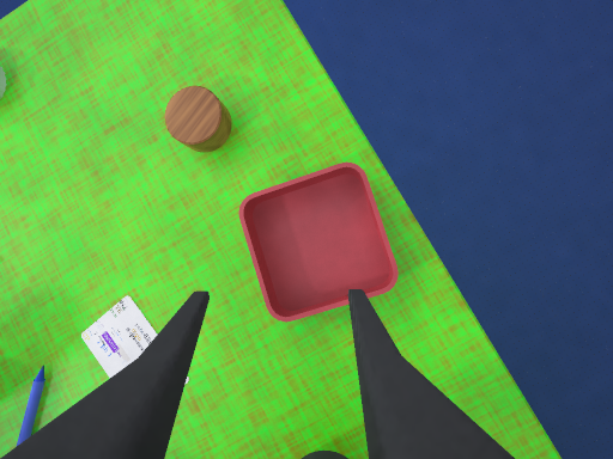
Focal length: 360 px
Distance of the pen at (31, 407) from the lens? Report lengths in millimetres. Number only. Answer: 293
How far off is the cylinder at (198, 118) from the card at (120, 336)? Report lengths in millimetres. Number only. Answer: 185
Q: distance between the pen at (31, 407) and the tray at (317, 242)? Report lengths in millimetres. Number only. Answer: 269
